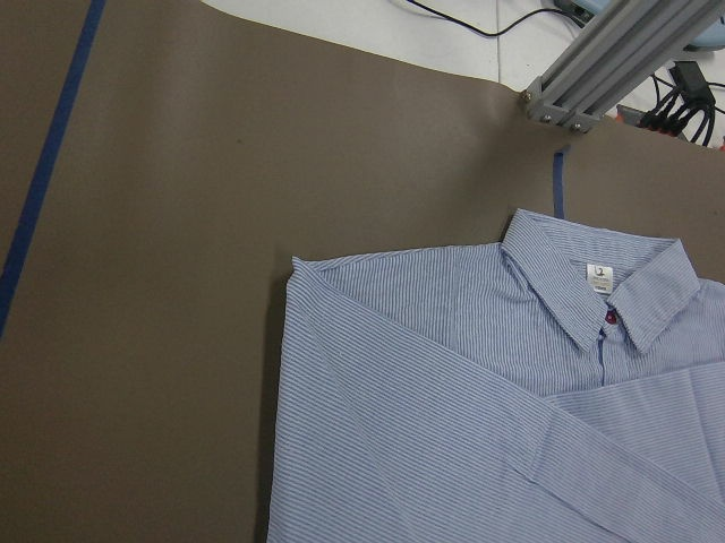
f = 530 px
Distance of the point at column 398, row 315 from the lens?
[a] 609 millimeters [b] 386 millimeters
b

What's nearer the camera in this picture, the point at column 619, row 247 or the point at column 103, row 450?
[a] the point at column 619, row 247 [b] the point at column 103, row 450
b

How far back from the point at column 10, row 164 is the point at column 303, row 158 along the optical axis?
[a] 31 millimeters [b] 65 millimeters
b

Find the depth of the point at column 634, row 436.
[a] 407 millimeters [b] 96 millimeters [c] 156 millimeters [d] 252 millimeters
a

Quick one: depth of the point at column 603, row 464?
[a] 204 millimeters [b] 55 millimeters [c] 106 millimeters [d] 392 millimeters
d

